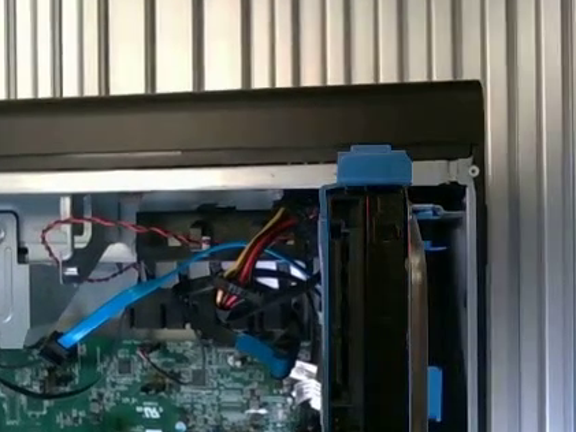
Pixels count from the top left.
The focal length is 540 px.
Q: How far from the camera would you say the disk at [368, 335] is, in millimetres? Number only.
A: 122
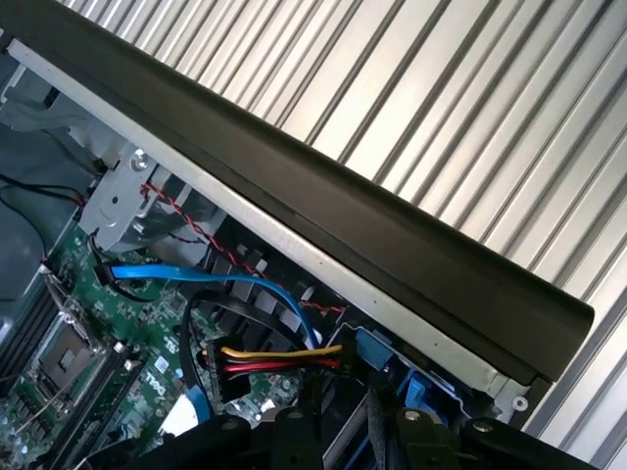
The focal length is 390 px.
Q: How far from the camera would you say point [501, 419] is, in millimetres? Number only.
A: 136
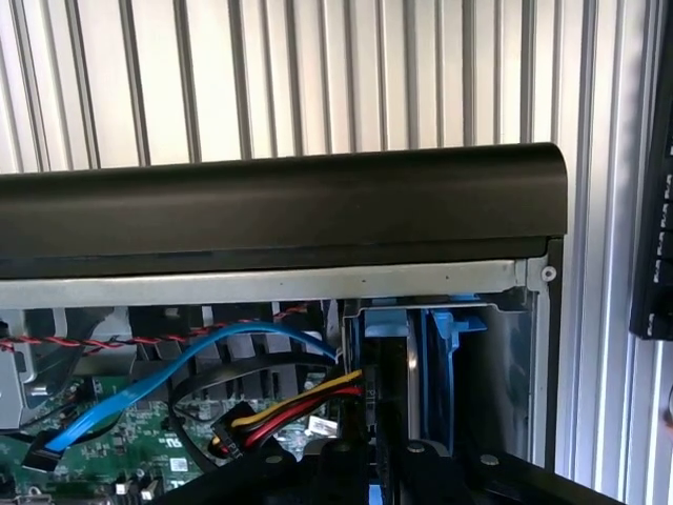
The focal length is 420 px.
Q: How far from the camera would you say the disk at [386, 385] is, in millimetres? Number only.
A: 164
